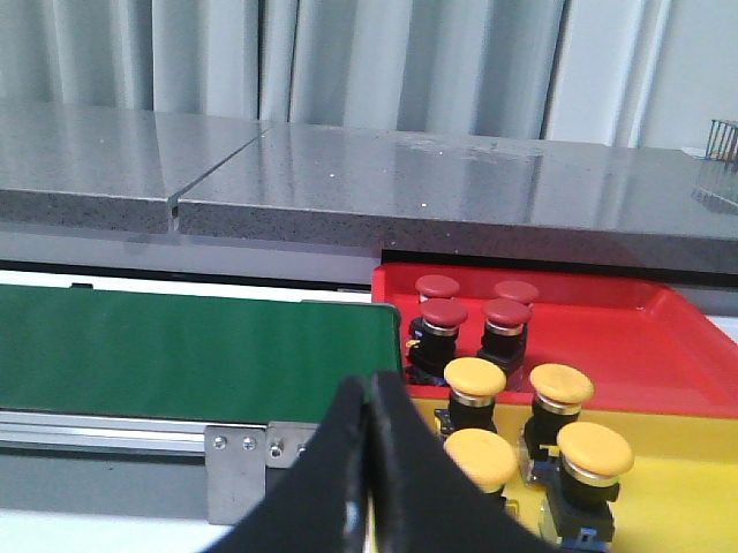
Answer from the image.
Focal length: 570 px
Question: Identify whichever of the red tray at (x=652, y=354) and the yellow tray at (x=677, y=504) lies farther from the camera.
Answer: the red tray

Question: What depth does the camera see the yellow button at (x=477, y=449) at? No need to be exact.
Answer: 29 centimetres

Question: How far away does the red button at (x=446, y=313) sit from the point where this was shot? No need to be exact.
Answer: 43 centimetres

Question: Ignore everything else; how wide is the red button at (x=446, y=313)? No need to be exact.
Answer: 4 centimetres

